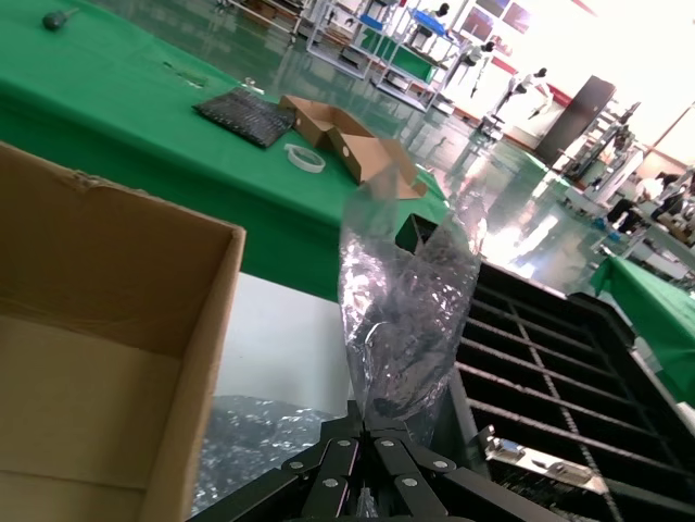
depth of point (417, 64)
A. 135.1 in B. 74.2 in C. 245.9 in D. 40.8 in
C. 245.9 in

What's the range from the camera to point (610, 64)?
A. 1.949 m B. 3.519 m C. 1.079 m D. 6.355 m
D. 6.355 m

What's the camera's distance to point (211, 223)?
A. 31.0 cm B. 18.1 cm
A. 31.0 cm

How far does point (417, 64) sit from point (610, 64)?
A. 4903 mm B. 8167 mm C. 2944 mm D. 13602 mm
C. 2944 mm

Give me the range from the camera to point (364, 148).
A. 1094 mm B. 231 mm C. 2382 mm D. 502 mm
A. 1094 mm

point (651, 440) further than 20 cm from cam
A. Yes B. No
A. Yes

